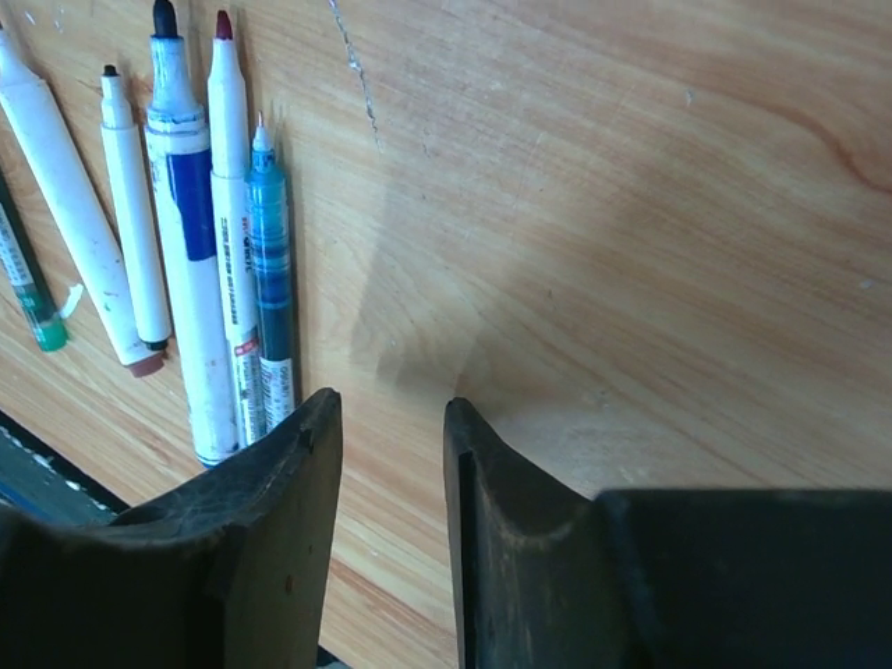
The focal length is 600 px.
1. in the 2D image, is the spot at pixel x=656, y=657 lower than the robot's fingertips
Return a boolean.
True
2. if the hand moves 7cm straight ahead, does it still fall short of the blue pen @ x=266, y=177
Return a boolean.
False
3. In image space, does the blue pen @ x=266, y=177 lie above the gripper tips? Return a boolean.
True
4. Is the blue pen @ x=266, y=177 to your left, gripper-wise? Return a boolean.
True
